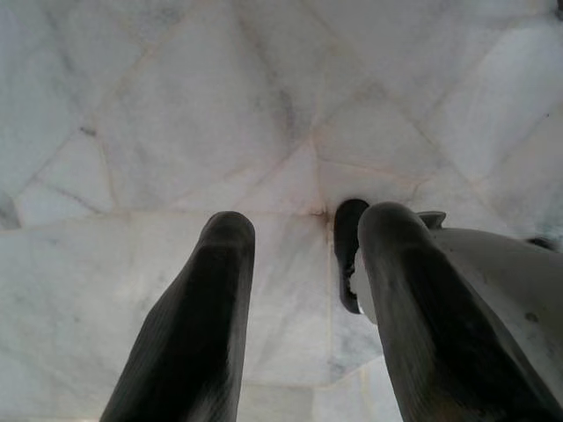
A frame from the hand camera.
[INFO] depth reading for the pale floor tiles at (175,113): 636 millimeters.
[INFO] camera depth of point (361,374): 655 millimeters.
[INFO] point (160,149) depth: 644 millimeters.
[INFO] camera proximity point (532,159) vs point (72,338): Point (532,159).
